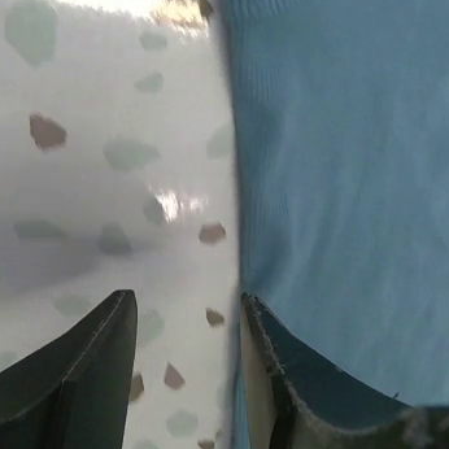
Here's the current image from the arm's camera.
**How much lateral travel brings the tool tip in line with the ribbed cloth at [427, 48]? Answer in centimetres.**
9.0 centimetres to the right.

**I need the approach-axis distance from the fingertips to the ribbed cloth. Answer in centimetres.**
9.4 centimetres.

